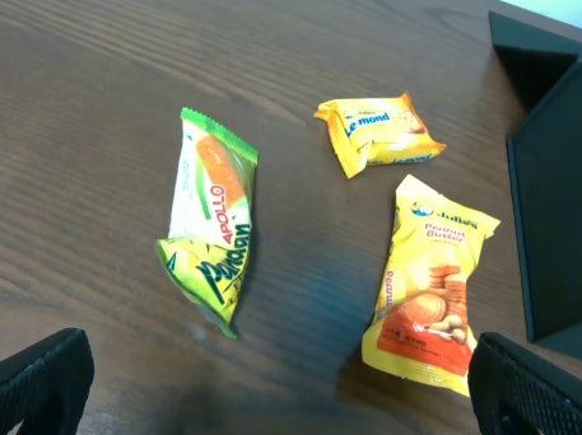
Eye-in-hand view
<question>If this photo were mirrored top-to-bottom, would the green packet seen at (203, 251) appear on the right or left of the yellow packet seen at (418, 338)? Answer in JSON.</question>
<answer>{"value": "left"}</answer>
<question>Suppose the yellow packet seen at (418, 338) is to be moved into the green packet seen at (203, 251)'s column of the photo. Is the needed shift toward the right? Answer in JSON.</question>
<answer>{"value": "no"}</answer>
